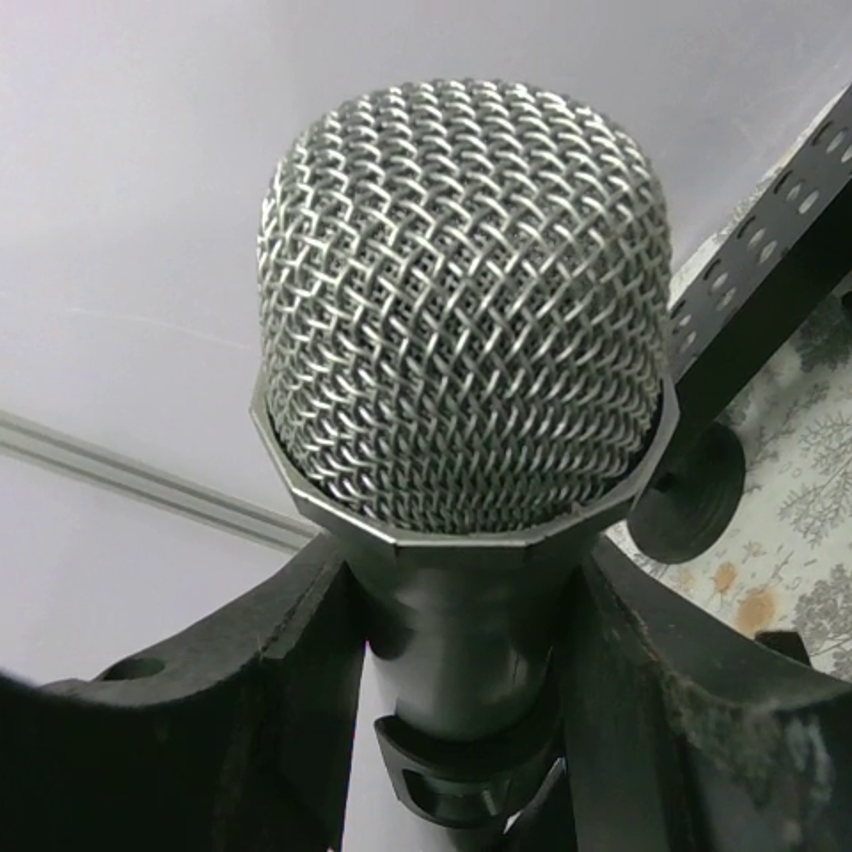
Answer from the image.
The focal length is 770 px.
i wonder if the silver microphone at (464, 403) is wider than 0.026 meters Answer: yep
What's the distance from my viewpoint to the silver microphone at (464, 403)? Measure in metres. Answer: 0.074 meters
